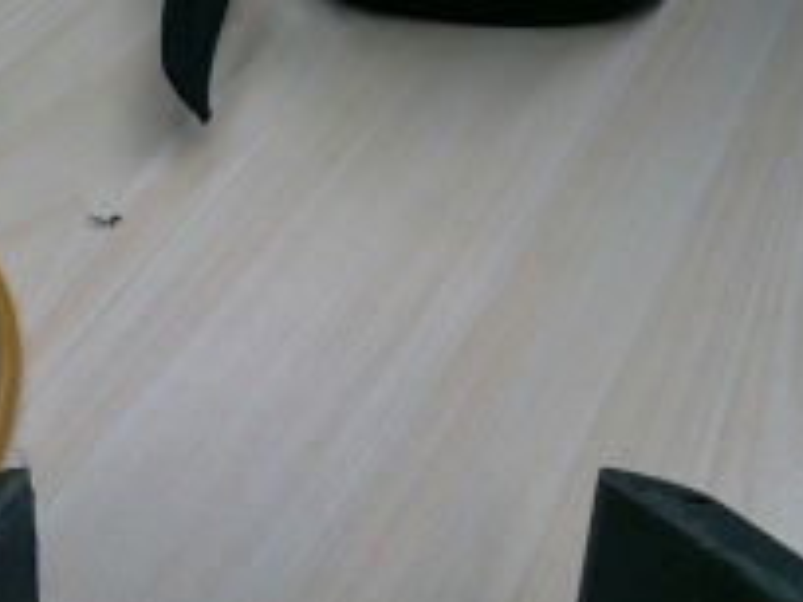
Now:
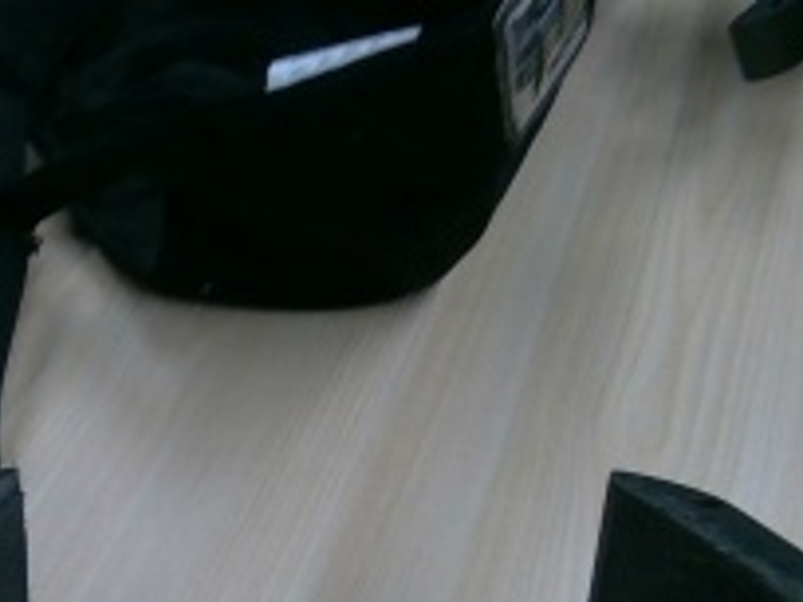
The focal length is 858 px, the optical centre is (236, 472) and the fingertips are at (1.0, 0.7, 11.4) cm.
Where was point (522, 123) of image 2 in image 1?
out of view
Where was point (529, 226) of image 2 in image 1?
out of view
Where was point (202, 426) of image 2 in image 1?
[382, 147]
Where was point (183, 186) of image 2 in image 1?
out of view
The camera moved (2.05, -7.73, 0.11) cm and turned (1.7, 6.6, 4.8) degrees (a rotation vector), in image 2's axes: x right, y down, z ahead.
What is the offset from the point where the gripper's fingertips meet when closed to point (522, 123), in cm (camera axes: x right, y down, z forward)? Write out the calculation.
Same point in image 1: out of view, so can't triangulate
Estimated depth ≈ 19.0 cm
Right of the camera = (x − centre x) × depth ÷ focal length = (522 − 236) × 19.0 ÷ 858 = 6.3 cm
Down from the camera = (y − centre y) × depth ÷ focal length = (123 − 472) × 19.0 ÷ 858 = -7.7 cm
Offset = (right, down, depth) − fingertips = (6.3, -7.7, 19.0) − (1.0, 0.7, 11.4) = (5.3, -8.4, 7.6) cm
Between the fingers? no
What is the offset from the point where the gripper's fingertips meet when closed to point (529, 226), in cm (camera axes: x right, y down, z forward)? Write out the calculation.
Same point in image 1: out of view, so can't triangulate
Estimated depth ≈ 27.4 cm
Right of the camera = (x − centre x) × depth ÷ focal length = (529 − 236) × 27.4 ÷ 858 = 9.4 cm
Down from the camera = (y − centre y) × depth ÷ focal length = (226 − 472) × 27.4 ÷ 858 = -7.9 cm
Offset = (right, down, depth) − fingertips = (9.4, -7.9, 27.4) − (1.0, 0.7, 11.4) = (8.4, -8.6, 16.0) cm
Between the fingers? no
